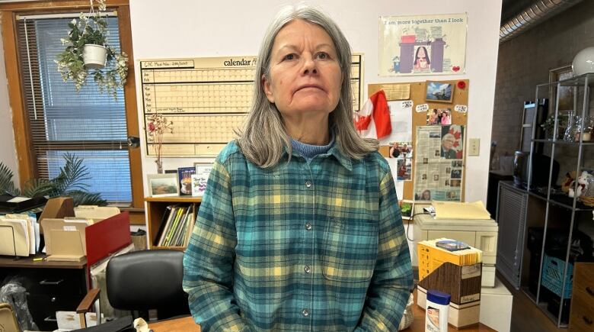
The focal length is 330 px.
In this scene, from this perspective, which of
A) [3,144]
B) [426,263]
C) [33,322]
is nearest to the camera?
[426,263]

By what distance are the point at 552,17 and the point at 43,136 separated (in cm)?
578

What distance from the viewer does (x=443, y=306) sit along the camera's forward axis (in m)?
1.25

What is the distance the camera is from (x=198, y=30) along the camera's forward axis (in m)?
2.54

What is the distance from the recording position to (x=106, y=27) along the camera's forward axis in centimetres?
268

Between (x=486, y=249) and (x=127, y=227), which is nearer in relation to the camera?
(x=486, y=249)

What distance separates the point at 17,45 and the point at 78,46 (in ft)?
3.31

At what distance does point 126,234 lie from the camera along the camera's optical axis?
253cm

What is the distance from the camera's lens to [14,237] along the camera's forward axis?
88.4 inches

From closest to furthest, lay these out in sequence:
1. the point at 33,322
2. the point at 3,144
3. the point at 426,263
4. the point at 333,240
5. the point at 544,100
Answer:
the point at 333,240 < the point at 426,263 < the point at 33,322 < the point at 3,144 < the point at 544,100

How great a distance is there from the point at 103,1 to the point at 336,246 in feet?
9.73

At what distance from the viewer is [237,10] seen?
8.18 feet

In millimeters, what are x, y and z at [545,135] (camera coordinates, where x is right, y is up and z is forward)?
(2725, 334, 3662)

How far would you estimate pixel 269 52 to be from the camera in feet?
2.97

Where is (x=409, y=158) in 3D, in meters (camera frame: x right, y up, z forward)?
(0.83, 0.06, 2.46)

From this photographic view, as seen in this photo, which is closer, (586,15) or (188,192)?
(188,192)

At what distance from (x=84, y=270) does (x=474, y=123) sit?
2.85 metres

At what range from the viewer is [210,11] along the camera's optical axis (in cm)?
251

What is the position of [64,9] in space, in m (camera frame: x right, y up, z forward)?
(-2.04, 1.37, 2.92)

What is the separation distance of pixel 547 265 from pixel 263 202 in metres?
3.36

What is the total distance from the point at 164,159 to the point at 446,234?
7.00 ft

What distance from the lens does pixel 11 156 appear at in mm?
3082
